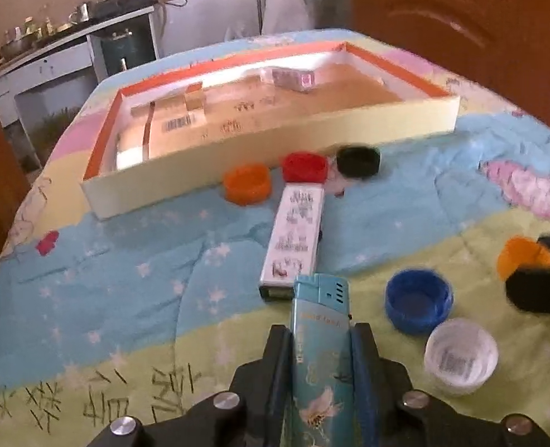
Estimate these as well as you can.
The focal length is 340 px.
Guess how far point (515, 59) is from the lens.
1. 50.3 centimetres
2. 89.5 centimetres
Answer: 1.
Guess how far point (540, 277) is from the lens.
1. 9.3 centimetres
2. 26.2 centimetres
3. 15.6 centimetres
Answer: 1.
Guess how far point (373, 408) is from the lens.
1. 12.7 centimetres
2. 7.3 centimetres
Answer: 2.
